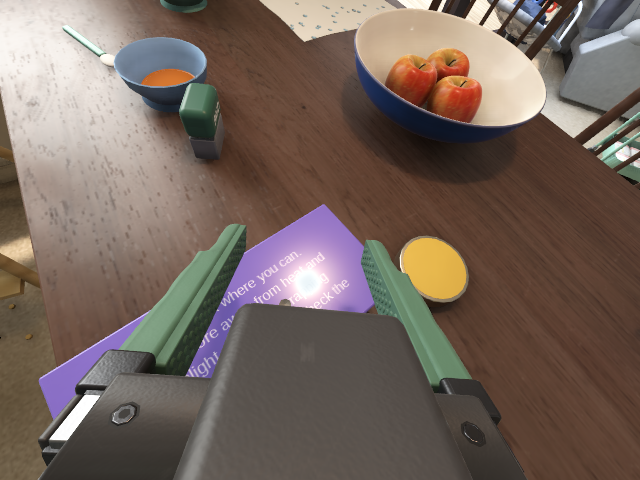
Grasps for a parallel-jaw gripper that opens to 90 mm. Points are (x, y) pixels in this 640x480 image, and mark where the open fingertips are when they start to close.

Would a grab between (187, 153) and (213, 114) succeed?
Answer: No

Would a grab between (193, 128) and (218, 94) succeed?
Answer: No

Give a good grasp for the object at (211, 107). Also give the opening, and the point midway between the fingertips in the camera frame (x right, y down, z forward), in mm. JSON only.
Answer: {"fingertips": [[172, 120], [235, 120]], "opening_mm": 75, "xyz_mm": [-146, -151, 342]}

